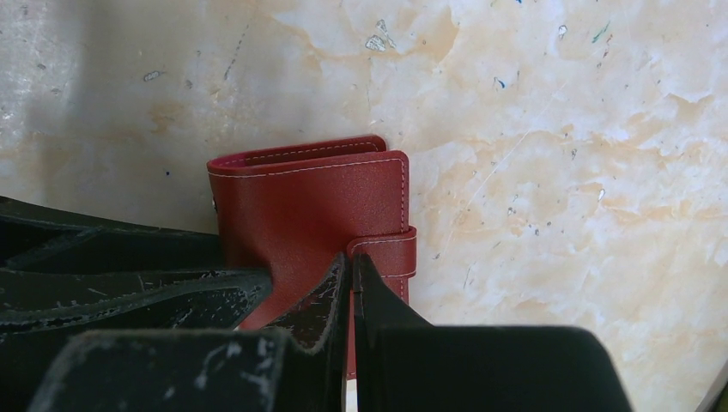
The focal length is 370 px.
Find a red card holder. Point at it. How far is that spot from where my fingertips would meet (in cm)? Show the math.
Where the fingertips would meet: pixel (354, 259), depth ≈ 14.9 cm
Red card holder: pixel (312, 199), depth ≈ 14.4 cm
Ahead = object depth - fingertip depth = 14.4 - 14.9 = -0.5 cm
Right of the fingertips ≈ -1.6 cm
Down from the fingertips ≈ -2.4 cm
Total distance = √(ahead² + right² + down²) = √((-0.5)² + (-1.6)² + (-2.4)²) = 2.9 cm
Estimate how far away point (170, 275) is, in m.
0.109
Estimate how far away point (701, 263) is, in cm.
22.1
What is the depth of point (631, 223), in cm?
20.1
